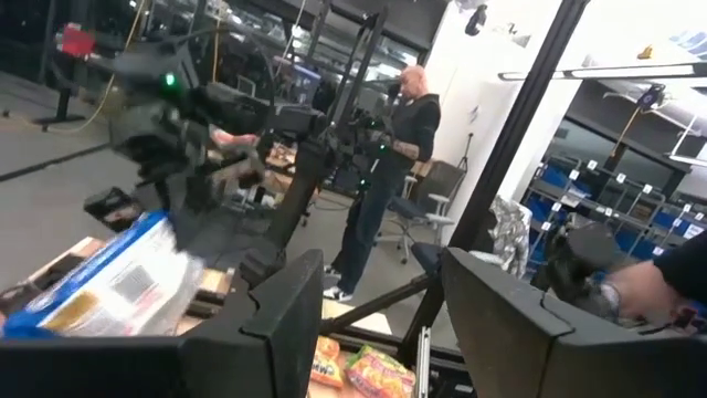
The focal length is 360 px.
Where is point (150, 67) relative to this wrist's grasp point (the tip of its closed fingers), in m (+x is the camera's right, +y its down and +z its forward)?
(-0.223, -0.159, 0.260)

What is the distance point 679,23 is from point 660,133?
2831 mm

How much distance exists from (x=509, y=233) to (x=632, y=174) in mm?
3326

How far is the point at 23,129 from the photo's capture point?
3.319 metres

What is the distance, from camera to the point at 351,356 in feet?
2.460

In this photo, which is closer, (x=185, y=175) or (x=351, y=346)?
(x=185, y=175)

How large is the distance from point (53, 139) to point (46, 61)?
1365 millimetres

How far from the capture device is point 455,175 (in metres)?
3.813

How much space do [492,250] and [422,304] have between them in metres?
1.928

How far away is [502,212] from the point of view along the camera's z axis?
2639 millimetres

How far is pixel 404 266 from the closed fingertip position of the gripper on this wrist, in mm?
3538

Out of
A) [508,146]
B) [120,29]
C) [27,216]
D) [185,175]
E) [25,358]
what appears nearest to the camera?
[25,358]

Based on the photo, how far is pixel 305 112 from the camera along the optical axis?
615mm

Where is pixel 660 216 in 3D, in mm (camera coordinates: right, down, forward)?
(3829, 170, 4454)

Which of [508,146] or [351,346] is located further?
[351,346]

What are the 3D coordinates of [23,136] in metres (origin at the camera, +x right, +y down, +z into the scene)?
(-2.974, -0.592, 3.174)

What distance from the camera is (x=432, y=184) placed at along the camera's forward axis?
380.1cm

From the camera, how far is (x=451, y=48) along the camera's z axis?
4.069 metres

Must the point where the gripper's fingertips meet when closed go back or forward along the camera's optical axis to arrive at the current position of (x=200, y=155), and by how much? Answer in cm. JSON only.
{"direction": "forward", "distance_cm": 28.0}

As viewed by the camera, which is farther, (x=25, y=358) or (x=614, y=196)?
(x=614, y=196)

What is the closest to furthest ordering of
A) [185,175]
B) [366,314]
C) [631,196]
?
1. [185,175]
2. [366,314]
3. [631,196]

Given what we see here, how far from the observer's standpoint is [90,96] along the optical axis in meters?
3.964

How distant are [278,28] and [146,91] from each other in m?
4.054

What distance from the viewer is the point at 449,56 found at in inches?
161.02

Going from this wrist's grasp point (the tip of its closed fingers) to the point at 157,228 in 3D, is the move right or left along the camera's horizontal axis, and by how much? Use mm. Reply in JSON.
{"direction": "left", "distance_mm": 194}

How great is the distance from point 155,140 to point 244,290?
52.7 cm

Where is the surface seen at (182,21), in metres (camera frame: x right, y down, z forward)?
(-1.900, -1.989, 3.898)
